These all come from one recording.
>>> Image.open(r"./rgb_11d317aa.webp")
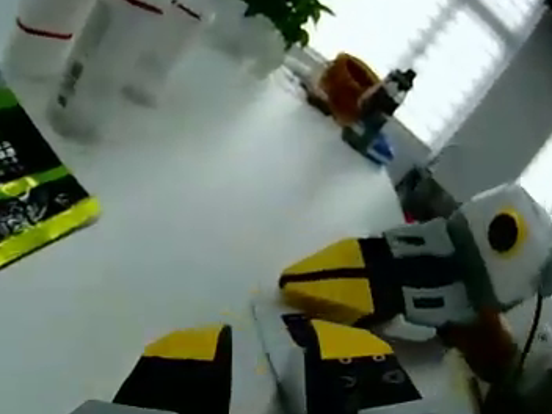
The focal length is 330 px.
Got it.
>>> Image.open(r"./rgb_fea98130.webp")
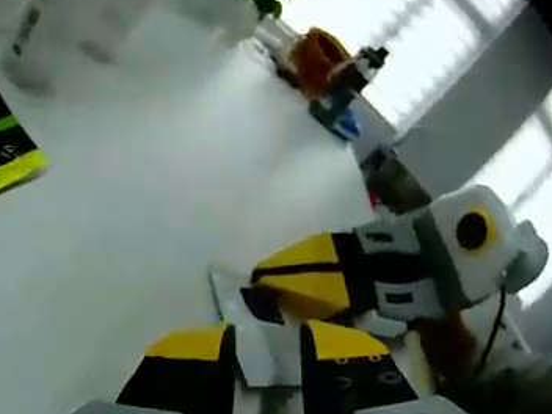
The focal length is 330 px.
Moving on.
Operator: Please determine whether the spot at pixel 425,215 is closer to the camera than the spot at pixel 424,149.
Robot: yes
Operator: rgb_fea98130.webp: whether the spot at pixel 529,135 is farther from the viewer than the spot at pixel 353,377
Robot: yes
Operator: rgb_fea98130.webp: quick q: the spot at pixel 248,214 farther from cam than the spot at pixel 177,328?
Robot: yes
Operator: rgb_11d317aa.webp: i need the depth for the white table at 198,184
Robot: Seen from the camera, the white table at 198,184 lies at a depth of 8.3 inches.
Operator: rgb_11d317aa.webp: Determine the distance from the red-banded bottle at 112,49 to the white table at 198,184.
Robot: The distance from the red-banded bottle at 112,49 to the white table at 198,184 is 4.1 inches.
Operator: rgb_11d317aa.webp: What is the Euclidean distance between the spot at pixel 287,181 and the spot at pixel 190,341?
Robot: The distance of the spot at pixel 287,181 from the spot at pixel 190,341 is about 9.8 inches.
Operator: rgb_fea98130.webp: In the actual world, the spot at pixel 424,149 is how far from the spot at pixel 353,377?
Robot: Straight-line distance, the spot at pixel 424,149 to the spot at pixel 353,377: 94.7 inches.
